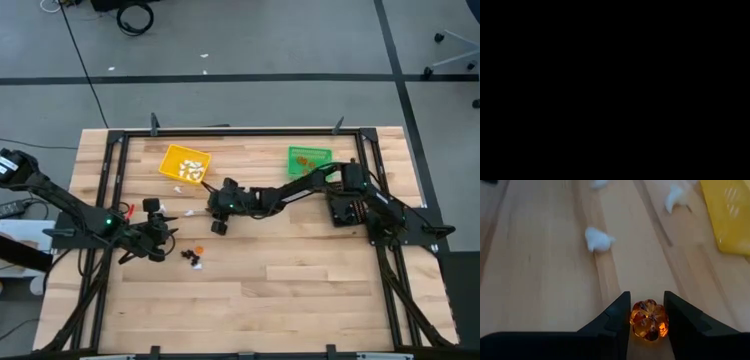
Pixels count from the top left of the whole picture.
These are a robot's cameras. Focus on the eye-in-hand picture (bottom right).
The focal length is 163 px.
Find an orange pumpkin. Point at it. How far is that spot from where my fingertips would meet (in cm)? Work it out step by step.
Where the fingertips would meet: pixel (646, 298), depth ≈ 10.9 cm
Orange pumpkin: pixel (649, 320), depth ≈ 8.4 cm
Forward = object depth - fingertip depth = 8.4 - 10.9 = -2.5 cm
Right of the fingertips ≈ -0.1 cm
Down from the fingertips ≈ 0.7 cm
Total distance = sqrt(forward^2 + right^2 + down^2) = sqrt((-2.5)^2 + (-0.1)^2 + 0.7^2) = 2.6 cm
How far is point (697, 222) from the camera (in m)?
0.157
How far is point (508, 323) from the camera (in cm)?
9.6
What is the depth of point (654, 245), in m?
0.138
